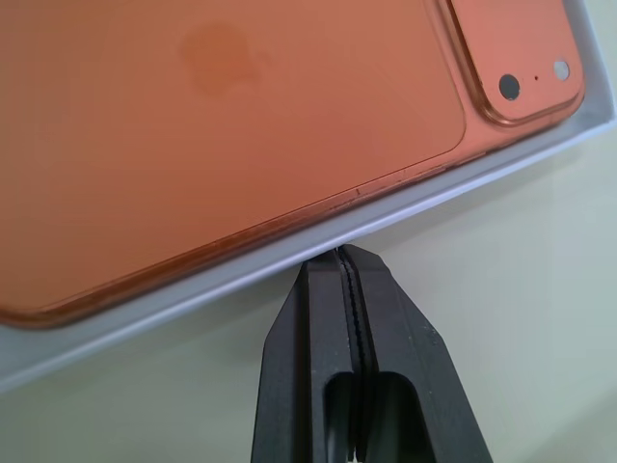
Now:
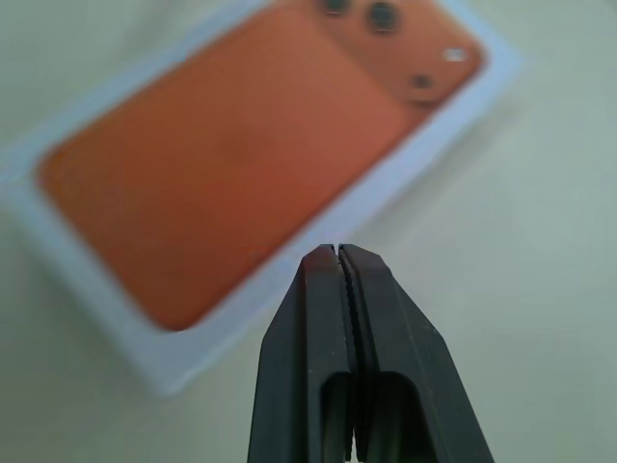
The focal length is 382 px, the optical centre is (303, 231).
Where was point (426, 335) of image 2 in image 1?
on the gripper
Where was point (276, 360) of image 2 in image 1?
on the gripper
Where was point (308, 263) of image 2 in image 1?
on the gripper
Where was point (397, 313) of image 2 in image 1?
on the gripper
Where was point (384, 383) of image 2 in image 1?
on the gripper
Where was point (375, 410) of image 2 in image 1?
on the gripper
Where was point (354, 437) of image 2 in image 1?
on the gripper
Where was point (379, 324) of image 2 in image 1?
on the gripper
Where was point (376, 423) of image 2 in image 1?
on the gripper
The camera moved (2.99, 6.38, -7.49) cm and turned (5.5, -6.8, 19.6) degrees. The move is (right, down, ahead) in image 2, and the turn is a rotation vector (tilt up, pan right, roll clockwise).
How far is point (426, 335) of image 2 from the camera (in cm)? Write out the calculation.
Match in image 1: it moves with the camera, so can't triangulate
Depth ~ 6.6 cm
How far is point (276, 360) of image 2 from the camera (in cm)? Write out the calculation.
Match in image 1: it moves with the camera, so can't triangulate
Depth ~ 6.3 cm
